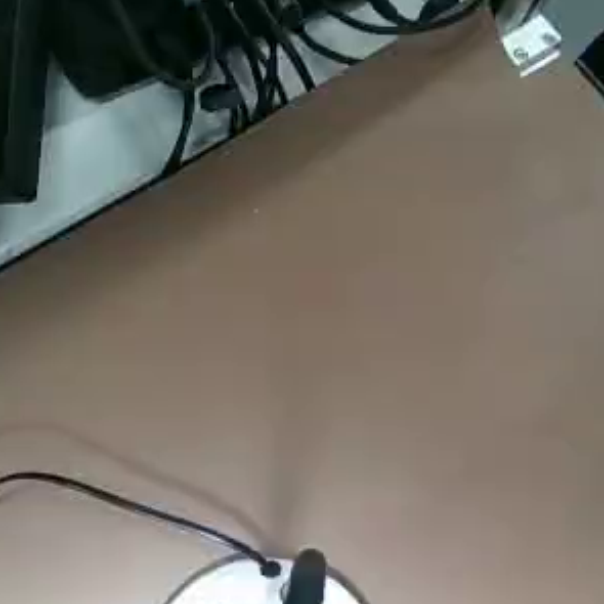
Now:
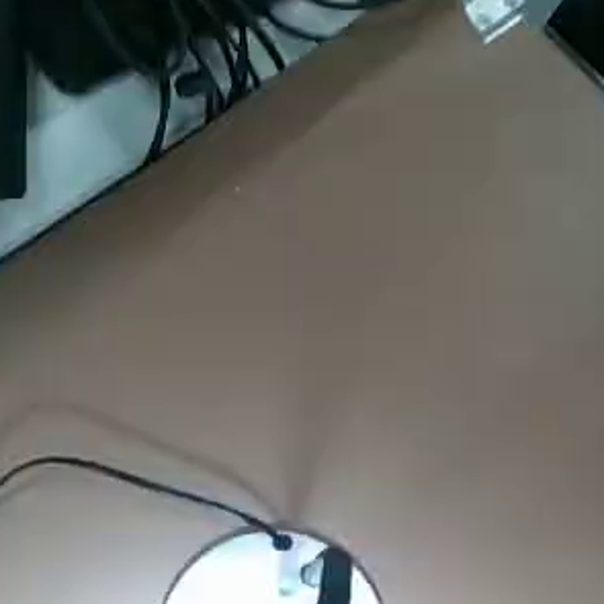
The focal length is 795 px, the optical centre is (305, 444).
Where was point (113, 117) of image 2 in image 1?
[134, 125]
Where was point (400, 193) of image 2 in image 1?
[423, 225]
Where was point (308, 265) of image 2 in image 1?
[323, 292]
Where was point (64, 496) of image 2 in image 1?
[52, 517]
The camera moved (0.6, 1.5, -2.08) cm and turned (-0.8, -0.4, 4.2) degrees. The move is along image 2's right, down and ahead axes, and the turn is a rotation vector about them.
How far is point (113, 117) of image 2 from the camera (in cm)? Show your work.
In image 1: (134, 125)
Lens distortion: small
With the camera's turn undone = (134, 125) rotated by (0.8, 0.4, -4.2) degrees = (115, 126)
Parallax in y = 126 - 117 = 9 px, too small to triangulate
Depth ≈ 56.5 cm
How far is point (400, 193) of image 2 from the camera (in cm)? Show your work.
In image 1: (423, 225)
Lens distortion: small
With the camera's turn undone = (423, 225) rotated by (0.8, 0.4, -4.2) degrees = (412, 204)
Parallax in x = 412 - 400 = 12 px
Pixels from centre = 412 - 305 = 107 px
Depth = (focal length × move right - pixels from centre × move ahead) / parallax = (795 × 0.6 - 107 × (-2.08)) / 12 = (477 - (-222.56)) / 12 = 699.56 / 12 = 58.3 cm
